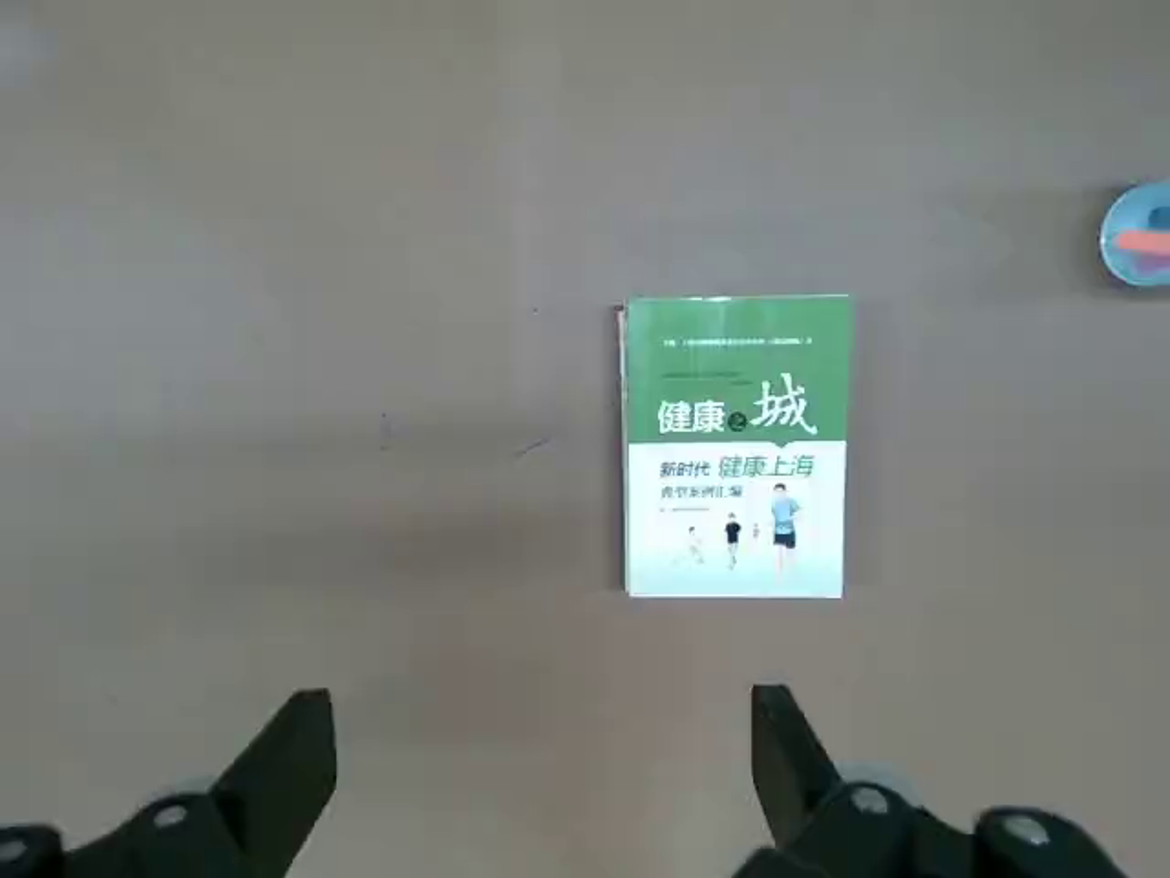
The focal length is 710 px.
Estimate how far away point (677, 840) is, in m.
0.647
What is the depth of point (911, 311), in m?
0.584
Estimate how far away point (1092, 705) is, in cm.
62.7
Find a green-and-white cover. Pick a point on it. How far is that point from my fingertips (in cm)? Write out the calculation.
Where the fingertips would meet: at (548, 690), depth ≈ 15.6 cm
Green-and-white cover: at (733, 383), depth ≈ 55.3 cm
Ahead = object depth - fingertip depth = 55.3 - 15.6 = 39.7 cm
Right of the fingertips ≈ 12.3 cm
Down from the fingertips ≈ -10.1 cm
Straight-line distance = √(ahead² + right² + down²) = √(39.7² + 12.3² + (-10.1)²) = 42.8 cm
